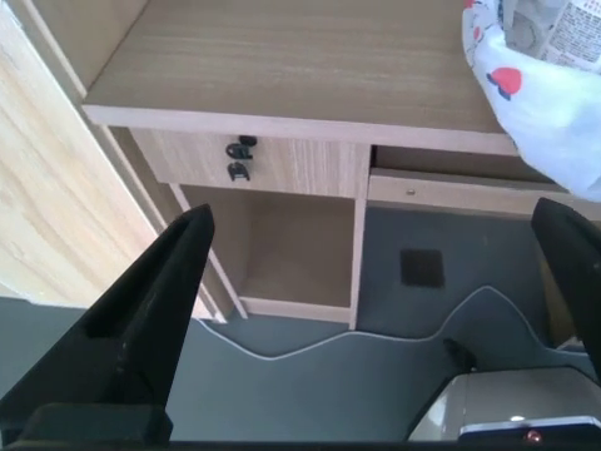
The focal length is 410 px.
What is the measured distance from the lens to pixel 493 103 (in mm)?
367

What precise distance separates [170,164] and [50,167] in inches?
6.55

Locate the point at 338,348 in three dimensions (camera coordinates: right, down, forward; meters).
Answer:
(0.096, 0.306, 1.005)

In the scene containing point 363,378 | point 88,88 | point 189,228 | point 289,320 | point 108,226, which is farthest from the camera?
point 289,320

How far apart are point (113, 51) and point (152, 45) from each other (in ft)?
0.152

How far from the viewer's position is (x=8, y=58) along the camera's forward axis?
436 millimetres

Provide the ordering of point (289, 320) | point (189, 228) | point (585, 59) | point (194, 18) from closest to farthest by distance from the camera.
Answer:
1. point (189, 228)
2. point (585, 59)
3. point (194, 18)
4. point (289, 320)

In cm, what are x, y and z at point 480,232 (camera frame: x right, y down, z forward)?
(52.0, 2.1, 115.1)

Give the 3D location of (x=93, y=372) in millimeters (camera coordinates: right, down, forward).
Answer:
(-37, 27, 77)

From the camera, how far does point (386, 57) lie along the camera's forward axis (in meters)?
0.489

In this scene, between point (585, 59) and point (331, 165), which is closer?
point (585, 59)

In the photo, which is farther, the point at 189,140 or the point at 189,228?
the point at 189,140

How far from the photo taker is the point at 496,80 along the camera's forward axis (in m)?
0.348

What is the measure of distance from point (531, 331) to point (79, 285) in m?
1.065

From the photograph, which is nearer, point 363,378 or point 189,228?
point 189,228

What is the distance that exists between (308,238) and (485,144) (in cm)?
65.4

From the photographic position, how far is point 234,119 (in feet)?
1.477

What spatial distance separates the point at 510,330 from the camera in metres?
0.987

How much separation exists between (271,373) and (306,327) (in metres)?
0.140

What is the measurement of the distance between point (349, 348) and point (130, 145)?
0.693m

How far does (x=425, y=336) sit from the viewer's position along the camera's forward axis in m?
0.999

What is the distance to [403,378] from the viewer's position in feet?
3.112

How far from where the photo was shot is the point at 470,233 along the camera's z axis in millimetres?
1150
